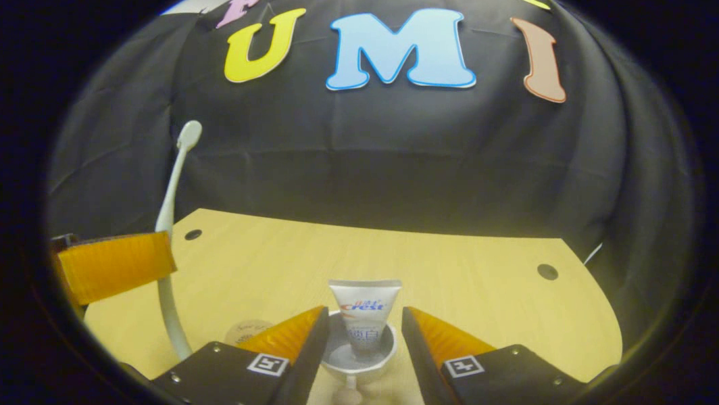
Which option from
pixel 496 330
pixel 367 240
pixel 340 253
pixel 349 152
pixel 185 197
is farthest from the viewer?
pixel 185 197

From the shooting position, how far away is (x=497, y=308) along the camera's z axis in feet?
0.802

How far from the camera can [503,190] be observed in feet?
1.424

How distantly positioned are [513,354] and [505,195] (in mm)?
487

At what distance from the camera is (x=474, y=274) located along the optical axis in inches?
12.89

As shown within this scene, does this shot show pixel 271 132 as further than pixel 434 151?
Yes

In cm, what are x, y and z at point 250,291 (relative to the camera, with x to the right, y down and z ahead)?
(-18.0, 15.9, 29.4)

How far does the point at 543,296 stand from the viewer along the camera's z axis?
24.0 centimetres

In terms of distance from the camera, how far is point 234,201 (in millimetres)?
661

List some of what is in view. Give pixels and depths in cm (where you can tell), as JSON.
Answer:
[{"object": "round tan coaster", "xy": [244, 332], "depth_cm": 21.2}, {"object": "toothbrush", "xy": [167, 220]}, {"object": "desktop", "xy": [478, 288], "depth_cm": 29.3}, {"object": "white toothpaste tube", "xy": [365, 301], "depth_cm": 12.4}, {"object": "small pale cup", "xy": [374, 368], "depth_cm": 12.1}]

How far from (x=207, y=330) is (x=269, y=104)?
59.5cm

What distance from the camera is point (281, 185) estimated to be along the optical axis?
585mm

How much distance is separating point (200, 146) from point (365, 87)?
62.2 cm

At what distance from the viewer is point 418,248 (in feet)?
1.358

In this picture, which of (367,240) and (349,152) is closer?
(367,240)

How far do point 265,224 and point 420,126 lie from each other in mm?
445

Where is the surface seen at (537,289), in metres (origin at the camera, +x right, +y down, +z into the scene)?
(0.316, 0.172, 0.259)

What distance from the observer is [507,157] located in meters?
0.404
